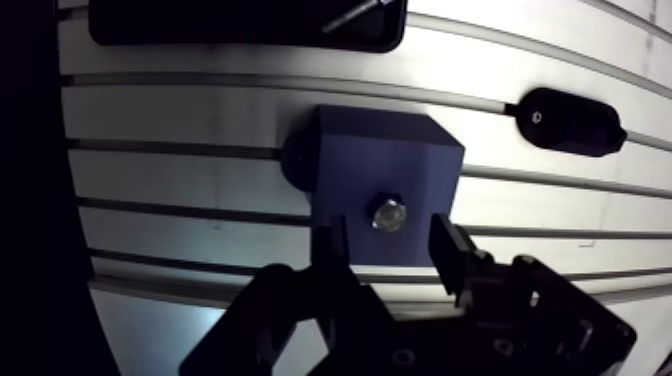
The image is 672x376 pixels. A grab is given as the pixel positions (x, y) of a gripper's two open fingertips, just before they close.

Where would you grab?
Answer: [[577, 173], [594, 84]]

